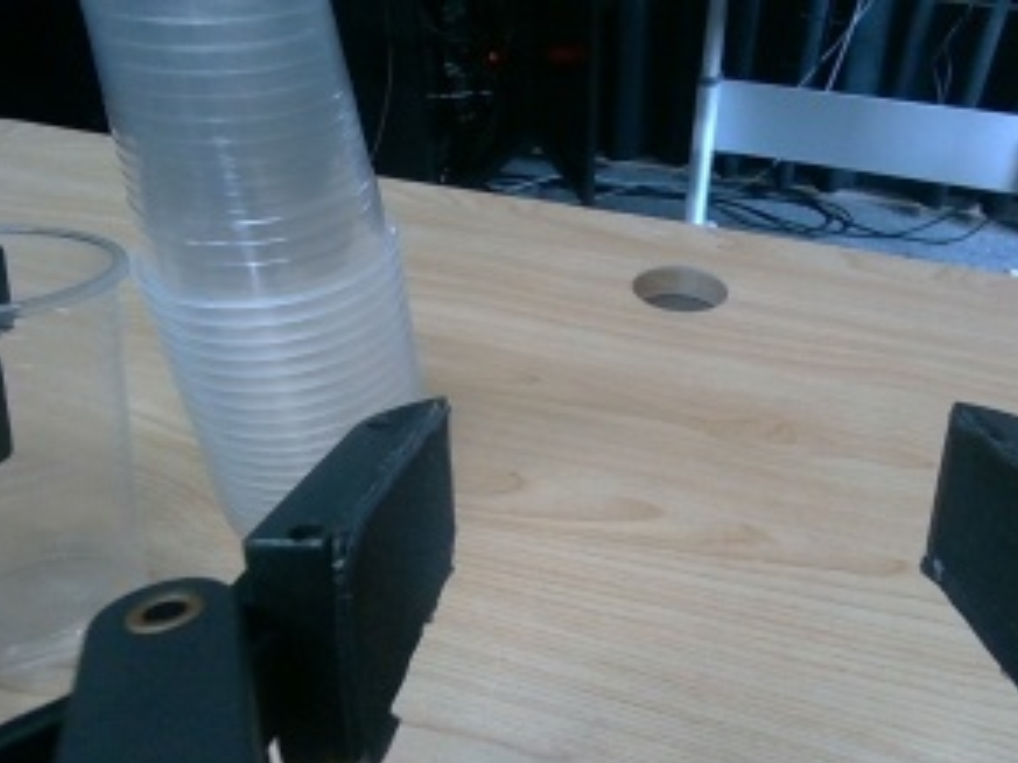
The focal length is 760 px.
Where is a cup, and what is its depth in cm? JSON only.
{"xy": [8, 540], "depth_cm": 17.7}
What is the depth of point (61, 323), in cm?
16.6
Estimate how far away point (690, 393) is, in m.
0.325
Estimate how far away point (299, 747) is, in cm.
7.7
